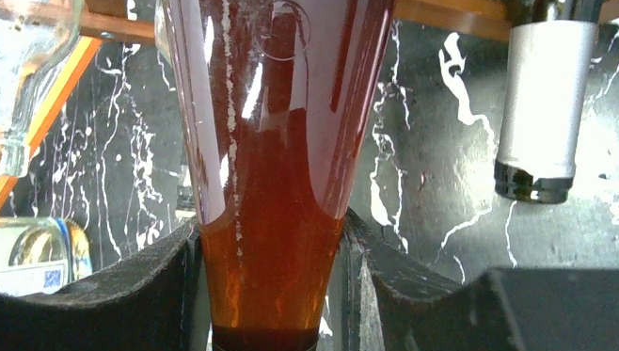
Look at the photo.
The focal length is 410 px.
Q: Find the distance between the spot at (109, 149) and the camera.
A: approximately 0.345m
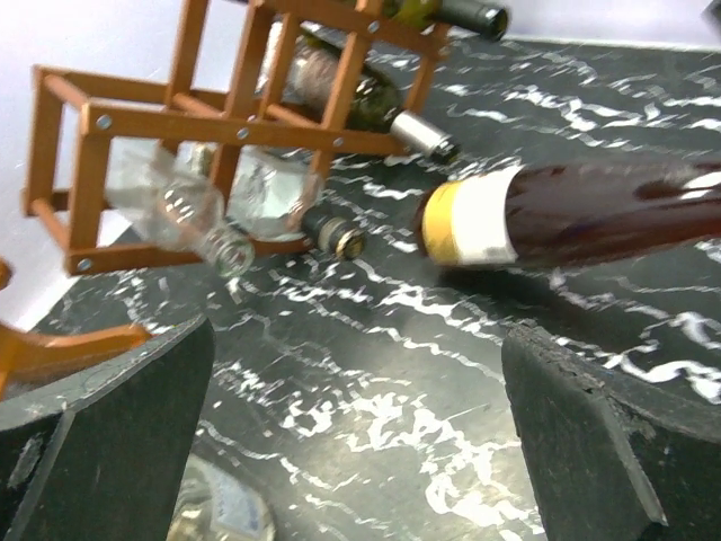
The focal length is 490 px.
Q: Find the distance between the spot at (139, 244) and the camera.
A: approximately 0.378m
